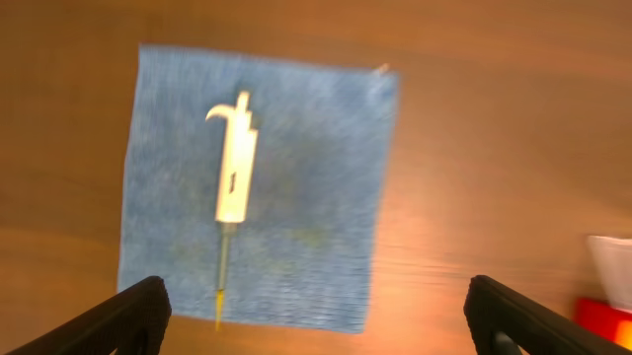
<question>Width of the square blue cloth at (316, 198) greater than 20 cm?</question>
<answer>yes</answer>
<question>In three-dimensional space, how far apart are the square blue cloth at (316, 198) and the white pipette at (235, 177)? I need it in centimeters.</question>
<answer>9.3 cm</answer>
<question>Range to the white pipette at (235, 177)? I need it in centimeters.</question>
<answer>34.1 cm</answer>
